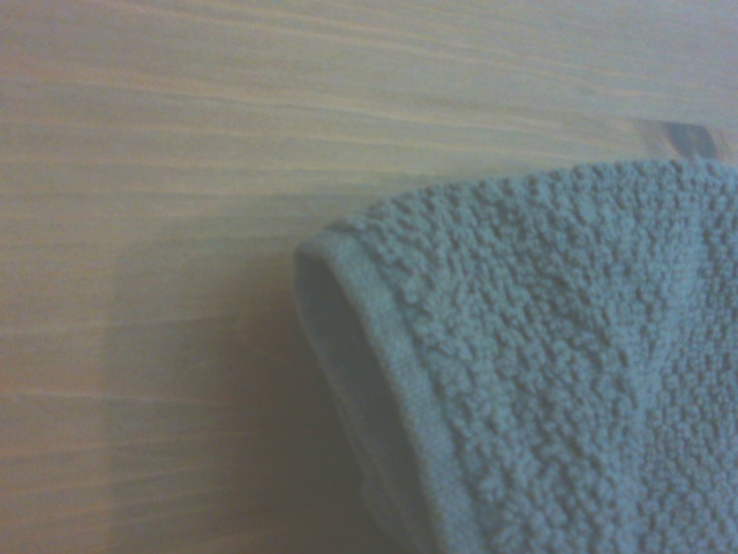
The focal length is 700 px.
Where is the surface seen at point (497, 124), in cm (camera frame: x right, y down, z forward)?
(3.2, -4.0, 17.2)

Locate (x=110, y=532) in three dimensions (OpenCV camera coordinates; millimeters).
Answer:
(-40, 39, 111)

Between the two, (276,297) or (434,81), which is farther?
(434,81)

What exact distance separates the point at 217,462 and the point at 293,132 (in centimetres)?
6.5

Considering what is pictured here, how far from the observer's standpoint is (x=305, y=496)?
0.130 m

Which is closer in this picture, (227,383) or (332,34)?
(227,383)

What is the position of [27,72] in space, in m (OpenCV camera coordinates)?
(-0.055, -0.035, 0.115)

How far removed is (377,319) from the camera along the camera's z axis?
10.5 cm

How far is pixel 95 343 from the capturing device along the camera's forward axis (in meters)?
0.114

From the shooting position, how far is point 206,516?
0.120 metres

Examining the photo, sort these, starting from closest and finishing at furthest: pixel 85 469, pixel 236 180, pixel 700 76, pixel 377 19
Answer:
pixel 85 469 < pixel 236 180 < pixel 377 19 < pixel 700 76

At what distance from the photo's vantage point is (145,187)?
123mm

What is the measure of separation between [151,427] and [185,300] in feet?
0.073

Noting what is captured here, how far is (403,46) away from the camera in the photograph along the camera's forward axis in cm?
16.0

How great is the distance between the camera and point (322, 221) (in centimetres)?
14.1

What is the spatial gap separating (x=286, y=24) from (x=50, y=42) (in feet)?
0.153

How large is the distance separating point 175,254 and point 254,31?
0.161 feet

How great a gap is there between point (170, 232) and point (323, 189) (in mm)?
33

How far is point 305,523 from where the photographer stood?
5.08 inches

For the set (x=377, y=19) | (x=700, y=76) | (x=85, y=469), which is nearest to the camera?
(x=85, y=469)

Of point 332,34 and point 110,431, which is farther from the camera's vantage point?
point 332,34

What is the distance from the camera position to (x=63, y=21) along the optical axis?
0.393 feet

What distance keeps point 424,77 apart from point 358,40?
0.060 ft
